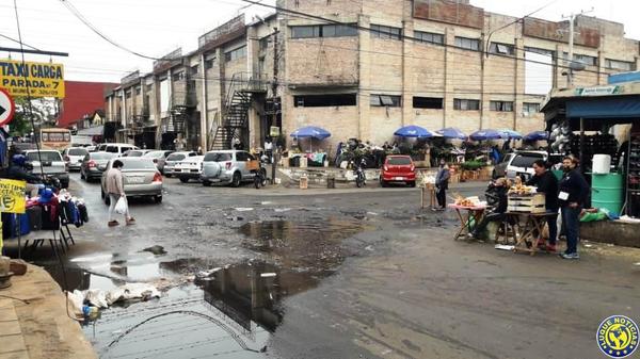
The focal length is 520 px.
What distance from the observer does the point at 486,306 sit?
6.71m

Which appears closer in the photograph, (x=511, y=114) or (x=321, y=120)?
(x=321, y=120)

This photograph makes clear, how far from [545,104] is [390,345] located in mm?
11340

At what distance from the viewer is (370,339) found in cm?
556

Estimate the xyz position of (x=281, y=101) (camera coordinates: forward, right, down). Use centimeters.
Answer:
(3547, -265, -529)

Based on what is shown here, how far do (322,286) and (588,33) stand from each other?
47.7 m

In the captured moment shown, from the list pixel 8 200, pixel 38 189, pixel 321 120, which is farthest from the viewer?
pixel 321 120

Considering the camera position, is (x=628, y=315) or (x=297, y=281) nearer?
(x=628, y=315)

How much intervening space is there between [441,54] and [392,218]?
26.3m

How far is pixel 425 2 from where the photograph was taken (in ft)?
123

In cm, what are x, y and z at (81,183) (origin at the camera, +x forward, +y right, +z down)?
(2619, -1197, 21)

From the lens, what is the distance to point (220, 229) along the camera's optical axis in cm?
1309

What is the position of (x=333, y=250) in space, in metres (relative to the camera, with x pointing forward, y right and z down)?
(10.52, 0.27, 1.44)

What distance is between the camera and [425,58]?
3769 cm

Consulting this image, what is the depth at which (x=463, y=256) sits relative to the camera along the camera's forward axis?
32.6ft

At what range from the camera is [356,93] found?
34562 millimetres

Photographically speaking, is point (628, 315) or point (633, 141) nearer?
point (628, 315)

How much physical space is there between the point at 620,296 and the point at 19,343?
7290mm

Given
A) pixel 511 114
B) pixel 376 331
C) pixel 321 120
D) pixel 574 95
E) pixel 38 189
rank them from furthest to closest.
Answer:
1. pixel 511 114
2. pixel 321 120
3. pixel 574 95
4. pixel 38 189
5. pixel 376 331

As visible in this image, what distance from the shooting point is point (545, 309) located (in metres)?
6.59

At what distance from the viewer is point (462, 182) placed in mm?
31516

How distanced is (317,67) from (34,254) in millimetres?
26627

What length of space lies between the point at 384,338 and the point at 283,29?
31.5 meters
